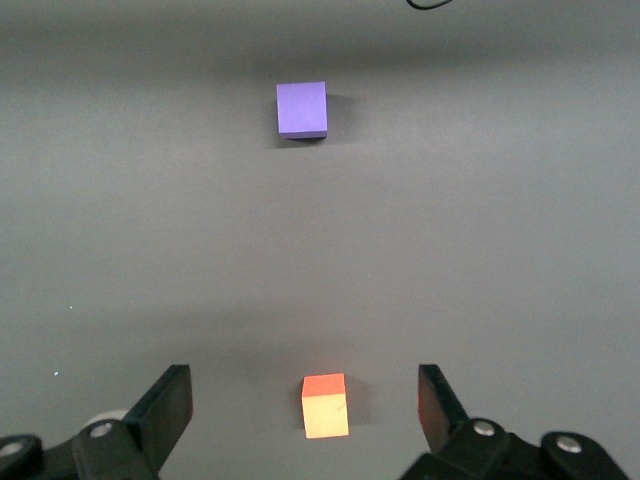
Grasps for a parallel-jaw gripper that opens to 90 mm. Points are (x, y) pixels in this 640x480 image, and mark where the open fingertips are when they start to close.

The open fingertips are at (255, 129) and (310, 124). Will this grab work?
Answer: No

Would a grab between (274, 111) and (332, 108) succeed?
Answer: Yes

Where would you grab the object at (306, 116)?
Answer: [[272, 115], [333, 112]]

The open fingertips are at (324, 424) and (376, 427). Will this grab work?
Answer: No

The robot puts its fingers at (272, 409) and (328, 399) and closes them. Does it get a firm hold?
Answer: No

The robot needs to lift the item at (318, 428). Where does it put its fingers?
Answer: [[298, 406], [352, 401]]

